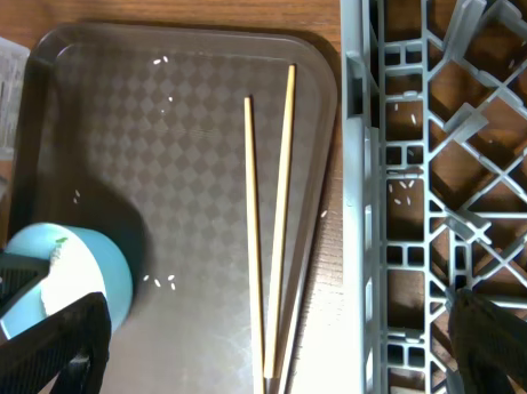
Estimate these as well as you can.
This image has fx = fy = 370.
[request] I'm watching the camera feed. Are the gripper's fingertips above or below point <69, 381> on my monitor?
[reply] In the image, the gripper's fingertips are above point <69, 381>.
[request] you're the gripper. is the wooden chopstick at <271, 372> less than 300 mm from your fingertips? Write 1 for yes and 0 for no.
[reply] 1
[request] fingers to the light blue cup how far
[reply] Estimated at 320 mm.
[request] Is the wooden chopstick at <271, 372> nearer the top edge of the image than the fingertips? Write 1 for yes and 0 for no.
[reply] 0.
